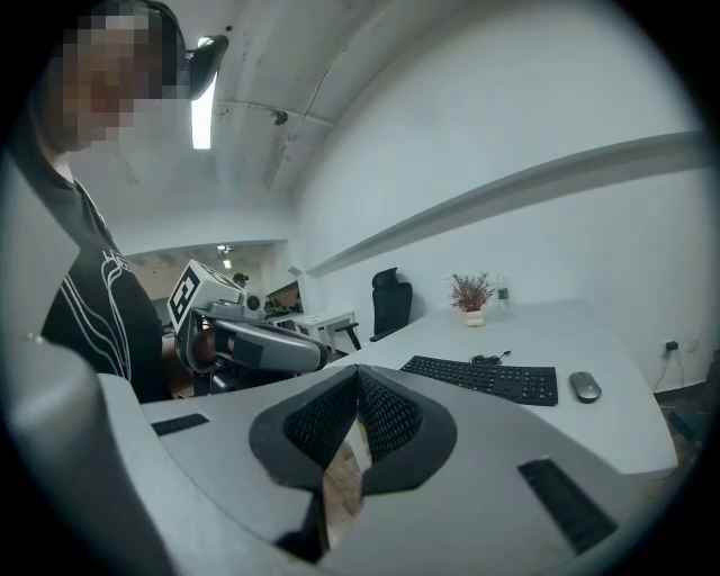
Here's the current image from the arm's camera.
Answer this for the image: the small potted plant seen at (471, 295) closer to the camera than the keyboard seen at (483, 378)?
=> Nope.
Taking the surface at (217, 217) as the closer one, how much farther is the surface at (264, 218)? [m]
=> ~0.48 m.
How far is the surface at (280, 214) from where the picture was taken? [m]
=> ~2.77 m.
Compute the depth of the surface at (351, 254) in camera coordinates. [m]
=> ~2.05 m.
I want to know how far the surface at (302, 173) is from the camera. [m]
=> ~2.51 m.
